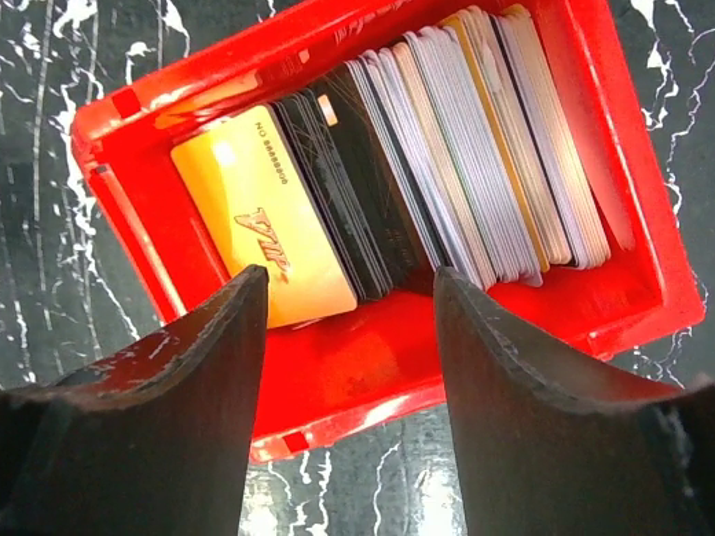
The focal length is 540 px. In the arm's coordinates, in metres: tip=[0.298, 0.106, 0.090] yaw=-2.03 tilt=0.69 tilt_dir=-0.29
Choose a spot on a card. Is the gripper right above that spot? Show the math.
Card: pixel (263, 220)
Where the gripper would land: (375, 232)
Offset right in the image ≈ -0.044 m
Offset up in the image ≈ 0.004 m
Image right, in the arm's axes = (cos(yaw), sin(yaw)) = (cos(-2.03), sin(-2.03)) = (-0.443, -0.896)
Image up, in the arm's axes = (-sin(yaw), cos(yaw)) = (0.896, -0.443)
Move = offset right * image right + offset up * image up = -0.044 * (-0.443, -0.896) + 0.004 * (0.896, -0.443) = (0.023, 0.038) m
New position = tip + move = (0.298, 0.106) + (0.023, 0.038) = (0.321, 0.144) m
Length of the move = sqrt(0.023^2 + 0.038^2) = 0.044 m
Lined up (within 0.02 m)? 0.044 >= 0.02, so no
